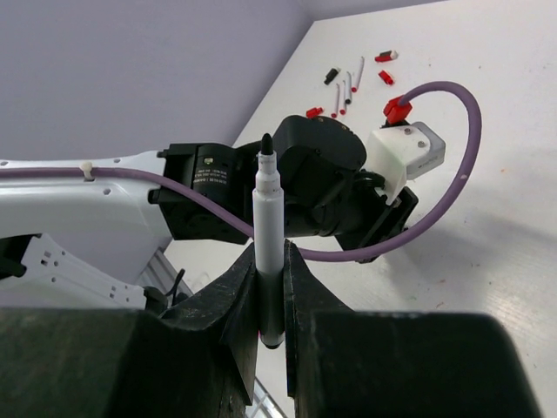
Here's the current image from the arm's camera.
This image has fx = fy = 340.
Comparing point [301, 122] and point [532, 130], the more distant object is point [532, 130].
Comparing how far point [325, 155] and point [136, 246] are from the camera, the farther is point [136, 246].
Looking through the camera, point [443, 46] is about 553 millimeters away.
The camera is separated from point [168, 141] by 780 millimeters.
